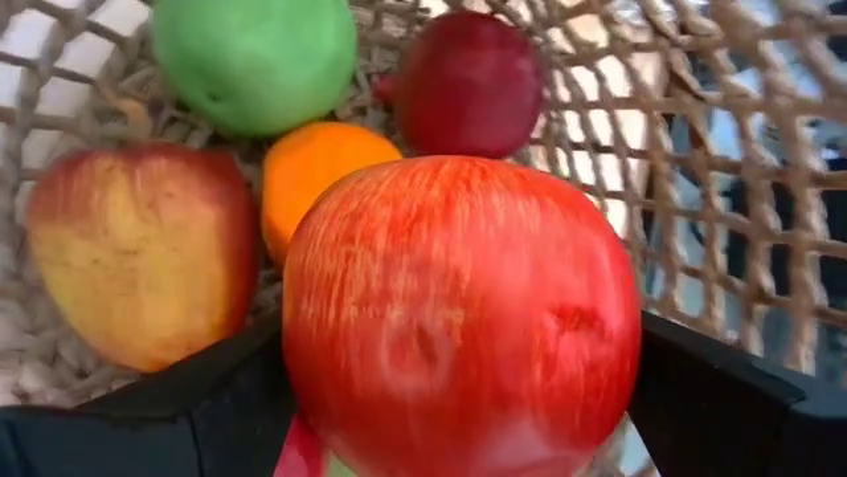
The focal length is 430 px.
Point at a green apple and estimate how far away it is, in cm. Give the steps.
Position in the image: (252, 60)
Opposite edges: (162, 68), (355, 68)
Apparent size = 355 − 162 = 193 px
True size ≈ 7.7 cm
Distance from the camera = focal length × true size ÷ apparent size = 430 × 7.7 ÷ 193 = 17.2 cm
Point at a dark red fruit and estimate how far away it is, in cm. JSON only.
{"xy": [471, 86], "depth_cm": 20.4}
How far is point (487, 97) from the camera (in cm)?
20.6
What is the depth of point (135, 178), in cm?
13.8
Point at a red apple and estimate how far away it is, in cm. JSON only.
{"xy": [457, 318], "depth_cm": 6.8}
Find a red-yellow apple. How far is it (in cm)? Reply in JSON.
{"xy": [139, 251], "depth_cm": 13.7}
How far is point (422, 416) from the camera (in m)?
0.069
